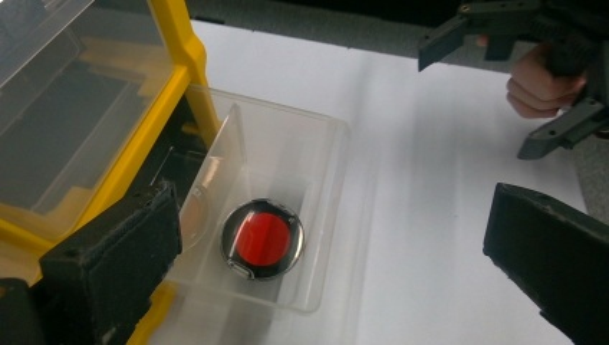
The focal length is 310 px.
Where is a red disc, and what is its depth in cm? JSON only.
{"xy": [263, 236], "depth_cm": 23.1}
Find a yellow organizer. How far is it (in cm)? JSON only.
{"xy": [102, 58], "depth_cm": 13.4}
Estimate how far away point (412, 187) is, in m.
0.292
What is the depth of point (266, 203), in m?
0.242
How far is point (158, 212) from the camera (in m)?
0.076
